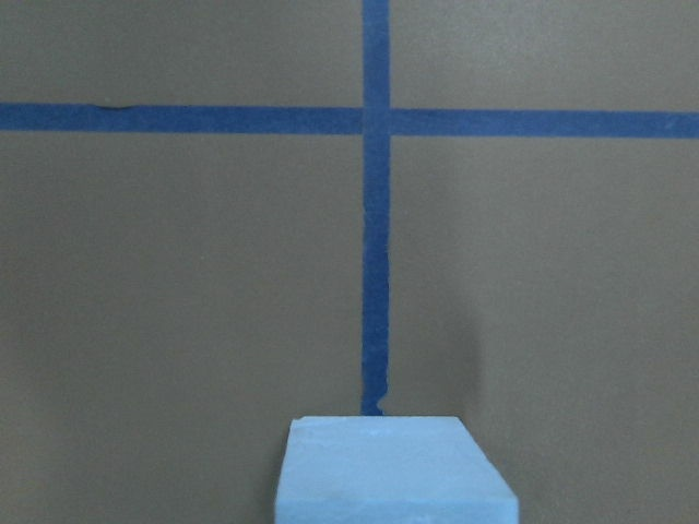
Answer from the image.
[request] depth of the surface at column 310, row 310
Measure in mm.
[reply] About 183 mm.
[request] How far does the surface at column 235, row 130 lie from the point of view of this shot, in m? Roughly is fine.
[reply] About 0.18 m.
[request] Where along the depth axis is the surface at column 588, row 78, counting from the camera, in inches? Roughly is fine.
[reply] About 7 in.
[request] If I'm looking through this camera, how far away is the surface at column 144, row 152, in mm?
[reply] About 180 mm.
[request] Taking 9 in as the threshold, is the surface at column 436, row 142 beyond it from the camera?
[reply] No.
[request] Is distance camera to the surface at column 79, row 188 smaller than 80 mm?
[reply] No.
